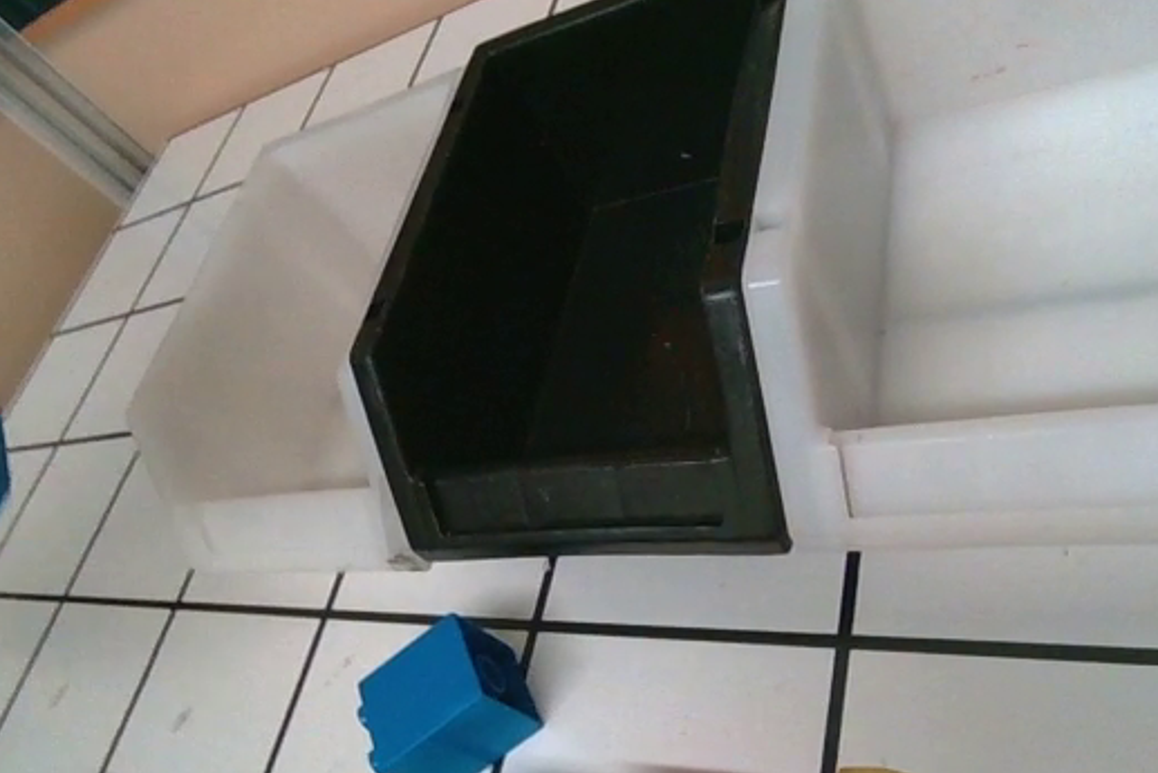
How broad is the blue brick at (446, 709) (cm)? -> 5.1
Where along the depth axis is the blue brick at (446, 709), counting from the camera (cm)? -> 24.5
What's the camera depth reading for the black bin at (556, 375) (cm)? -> 31.9
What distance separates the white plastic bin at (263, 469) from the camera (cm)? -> 34.9
